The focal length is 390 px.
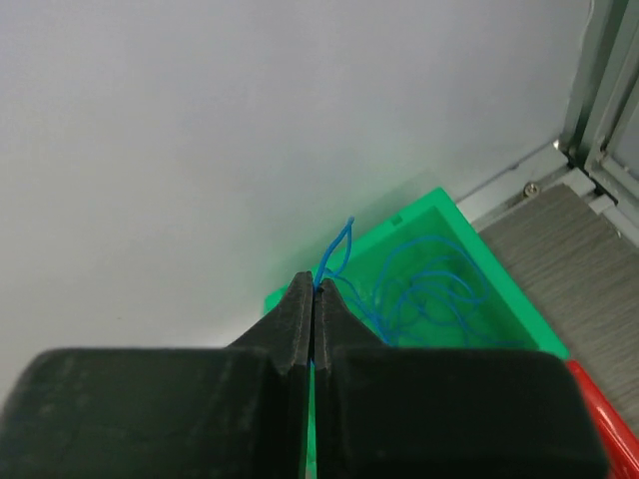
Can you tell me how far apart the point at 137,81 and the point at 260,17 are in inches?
2.05

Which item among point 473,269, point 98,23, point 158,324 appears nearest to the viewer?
point 98,23

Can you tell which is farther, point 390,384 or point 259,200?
point 259,200

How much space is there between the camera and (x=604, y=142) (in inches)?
11.78

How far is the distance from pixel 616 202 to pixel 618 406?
0.507 feet

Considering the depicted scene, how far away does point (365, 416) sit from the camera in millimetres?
31

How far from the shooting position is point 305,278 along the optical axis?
143 millimetres

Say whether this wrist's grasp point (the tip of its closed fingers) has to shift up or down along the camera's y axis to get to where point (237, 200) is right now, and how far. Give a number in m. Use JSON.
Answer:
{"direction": "up", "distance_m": 0.040}

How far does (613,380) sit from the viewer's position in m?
0.245

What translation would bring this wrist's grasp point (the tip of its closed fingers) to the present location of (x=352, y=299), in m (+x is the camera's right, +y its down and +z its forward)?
(0.028, 0.030, 0.158)

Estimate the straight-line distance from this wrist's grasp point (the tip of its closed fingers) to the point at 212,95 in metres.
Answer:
0.090

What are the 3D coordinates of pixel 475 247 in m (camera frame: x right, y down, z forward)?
(0.091, 0.005, 0.229)

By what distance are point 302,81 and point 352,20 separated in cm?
3.3

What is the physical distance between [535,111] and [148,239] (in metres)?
0.274

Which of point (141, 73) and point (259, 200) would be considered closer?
point (141, 73)

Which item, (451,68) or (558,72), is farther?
(558,72)

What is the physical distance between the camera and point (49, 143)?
0.150 m

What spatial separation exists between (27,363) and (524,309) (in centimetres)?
31.4

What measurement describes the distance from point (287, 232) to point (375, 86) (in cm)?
11.2

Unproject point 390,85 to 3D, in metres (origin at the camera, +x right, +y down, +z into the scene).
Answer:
(0.036, -0.079, 0.201)

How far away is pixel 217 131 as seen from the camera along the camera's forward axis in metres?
0.178

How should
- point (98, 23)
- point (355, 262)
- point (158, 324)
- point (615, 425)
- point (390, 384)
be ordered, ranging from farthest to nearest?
point (158, 324)
point (355, 262)
point (615, 425)
point (98, 23)
point (390, 384)

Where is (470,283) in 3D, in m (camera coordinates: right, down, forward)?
(0.109, 0.033, 0.284)

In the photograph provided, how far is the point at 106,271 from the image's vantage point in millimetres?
222

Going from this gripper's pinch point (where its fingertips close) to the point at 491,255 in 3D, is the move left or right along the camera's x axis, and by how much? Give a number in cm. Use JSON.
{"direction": "right", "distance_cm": 10.1}

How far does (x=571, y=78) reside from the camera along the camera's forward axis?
26.5 centimetres

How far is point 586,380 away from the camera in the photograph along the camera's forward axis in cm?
18.6
